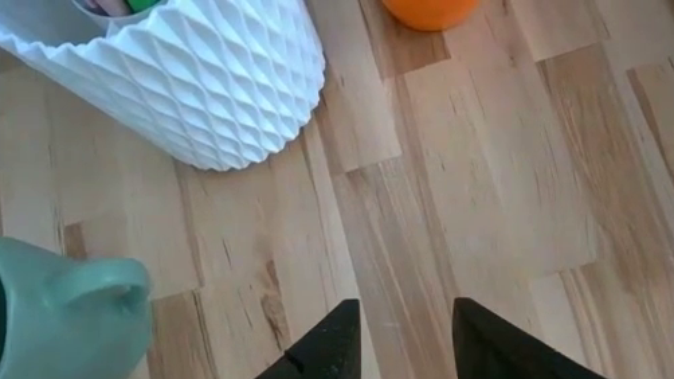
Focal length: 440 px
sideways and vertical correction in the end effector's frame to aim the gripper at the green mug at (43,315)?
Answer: left: 14.3 cm, down: 3.3 cm
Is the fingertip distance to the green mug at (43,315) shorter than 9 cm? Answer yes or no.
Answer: no
